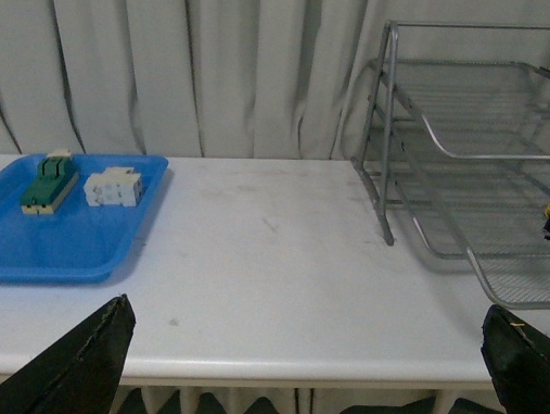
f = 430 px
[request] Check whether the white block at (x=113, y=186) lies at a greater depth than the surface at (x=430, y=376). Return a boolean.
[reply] true
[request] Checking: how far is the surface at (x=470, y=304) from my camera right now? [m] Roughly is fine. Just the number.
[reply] 0.49
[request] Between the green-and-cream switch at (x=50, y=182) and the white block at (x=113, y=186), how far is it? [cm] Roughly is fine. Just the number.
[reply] 11
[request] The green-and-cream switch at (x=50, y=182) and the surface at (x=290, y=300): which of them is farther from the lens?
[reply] green-and-cream switch at (x=50, y=182)
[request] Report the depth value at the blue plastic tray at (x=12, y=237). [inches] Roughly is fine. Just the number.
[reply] 23
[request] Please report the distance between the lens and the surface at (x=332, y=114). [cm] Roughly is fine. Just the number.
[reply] 77
